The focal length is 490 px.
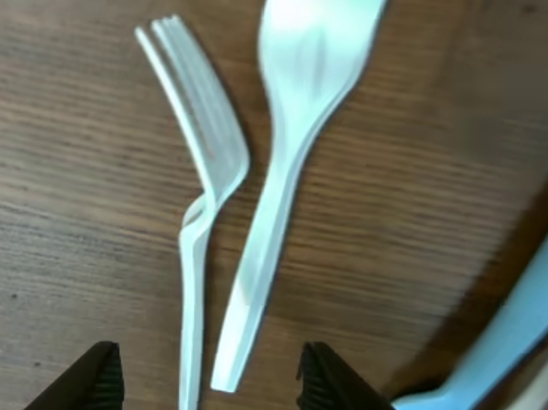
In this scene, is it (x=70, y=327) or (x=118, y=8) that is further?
(x=70, y=327)

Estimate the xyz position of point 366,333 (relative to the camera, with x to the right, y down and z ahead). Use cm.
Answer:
(3.0, 4.3, 16.7)

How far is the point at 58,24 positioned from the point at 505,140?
4.77 inches

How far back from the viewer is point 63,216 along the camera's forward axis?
143 mm

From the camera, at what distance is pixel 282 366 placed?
173 millimetres

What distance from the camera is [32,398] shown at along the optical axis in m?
0.18

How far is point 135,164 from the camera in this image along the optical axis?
13.6 cm

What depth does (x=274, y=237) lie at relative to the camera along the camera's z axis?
146 mm

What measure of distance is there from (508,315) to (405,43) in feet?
0.30

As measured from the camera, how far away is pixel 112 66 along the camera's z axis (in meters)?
0.12

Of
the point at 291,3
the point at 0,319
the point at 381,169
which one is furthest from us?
the point at 0,319

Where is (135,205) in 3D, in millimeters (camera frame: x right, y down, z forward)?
(-42, 0, 142)

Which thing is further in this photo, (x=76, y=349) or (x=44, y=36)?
(x=76, y=349)

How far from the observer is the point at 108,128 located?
0.13 metres

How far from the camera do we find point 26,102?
0.13 metres

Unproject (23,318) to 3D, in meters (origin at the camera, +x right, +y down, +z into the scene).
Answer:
(-0.088, 0.040, 0.161)

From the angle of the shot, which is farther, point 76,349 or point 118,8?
point 76,349

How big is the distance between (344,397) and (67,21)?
0.11 meters

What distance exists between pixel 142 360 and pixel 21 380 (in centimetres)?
5.0

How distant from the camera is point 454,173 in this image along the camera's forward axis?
0.460 ft

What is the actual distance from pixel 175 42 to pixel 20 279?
9.6cm

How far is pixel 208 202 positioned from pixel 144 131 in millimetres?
27

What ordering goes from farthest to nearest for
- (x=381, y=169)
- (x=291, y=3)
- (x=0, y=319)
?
(x=0, y=319), (x=381, y=169), (x=291, y=3)
